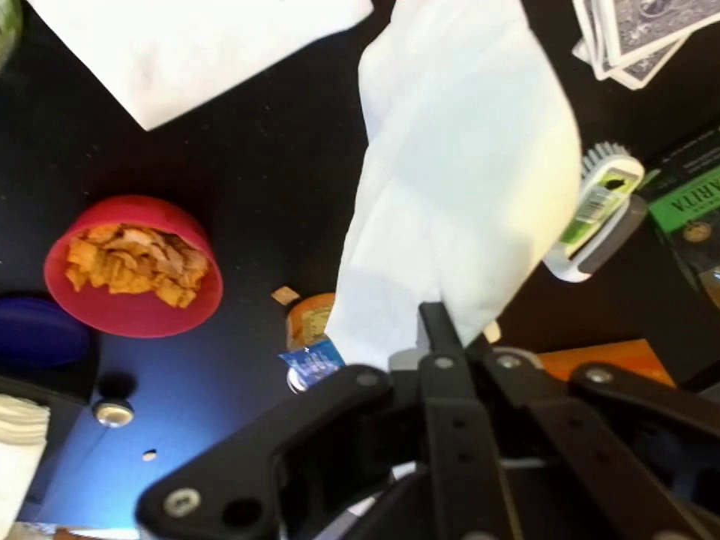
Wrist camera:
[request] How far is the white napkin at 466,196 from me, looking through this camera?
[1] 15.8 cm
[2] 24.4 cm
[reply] 1
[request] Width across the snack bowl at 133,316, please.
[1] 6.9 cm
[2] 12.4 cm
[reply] 2
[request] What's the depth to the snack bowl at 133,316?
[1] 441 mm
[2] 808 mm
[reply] 1
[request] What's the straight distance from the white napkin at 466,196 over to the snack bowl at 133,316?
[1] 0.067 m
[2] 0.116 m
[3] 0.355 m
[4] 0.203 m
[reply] 3
